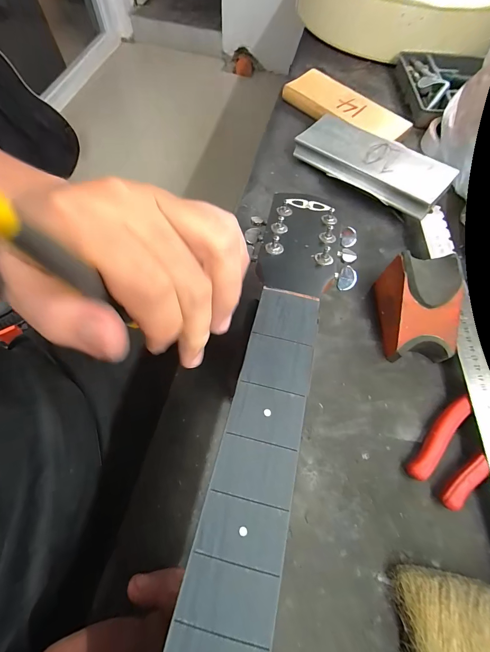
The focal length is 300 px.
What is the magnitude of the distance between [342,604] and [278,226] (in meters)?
0.319

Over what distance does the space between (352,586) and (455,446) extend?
15.8 centimetres

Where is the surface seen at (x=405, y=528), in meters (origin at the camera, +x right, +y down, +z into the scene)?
(0.139, 0.176, 0.259)

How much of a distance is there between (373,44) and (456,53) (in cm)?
14.3

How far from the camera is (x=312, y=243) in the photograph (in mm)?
269

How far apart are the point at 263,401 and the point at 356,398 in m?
0.160

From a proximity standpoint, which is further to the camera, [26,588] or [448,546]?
[448,546]

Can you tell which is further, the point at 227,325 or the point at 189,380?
the point at 189,380

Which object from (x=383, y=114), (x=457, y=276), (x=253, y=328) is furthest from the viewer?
(x=383, y=114)

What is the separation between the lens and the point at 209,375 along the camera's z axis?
299 millimetres

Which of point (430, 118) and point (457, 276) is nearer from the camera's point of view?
point (457, 276)

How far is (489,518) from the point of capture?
0.873 feet

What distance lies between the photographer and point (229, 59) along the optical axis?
183.2 centimetres

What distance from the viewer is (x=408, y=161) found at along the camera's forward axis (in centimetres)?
37.7

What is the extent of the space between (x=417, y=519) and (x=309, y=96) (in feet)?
1.908

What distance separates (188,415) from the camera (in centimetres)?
29.0

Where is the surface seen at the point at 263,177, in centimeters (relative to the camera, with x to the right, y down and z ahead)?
(2.7, -21.6, 43.1)

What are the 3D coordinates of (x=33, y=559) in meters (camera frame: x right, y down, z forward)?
(-0.156, 0.173, 0.219)

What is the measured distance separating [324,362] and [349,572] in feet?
0.587

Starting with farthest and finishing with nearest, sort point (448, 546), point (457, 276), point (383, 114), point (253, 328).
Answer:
point (383, 114) > point (457, 276) > point (448, 546) > point (253, 328)

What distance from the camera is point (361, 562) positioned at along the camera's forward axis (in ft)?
0.816

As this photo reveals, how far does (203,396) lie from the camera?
293 millimetres

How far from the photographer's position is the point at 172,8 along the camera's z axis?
182.9cm
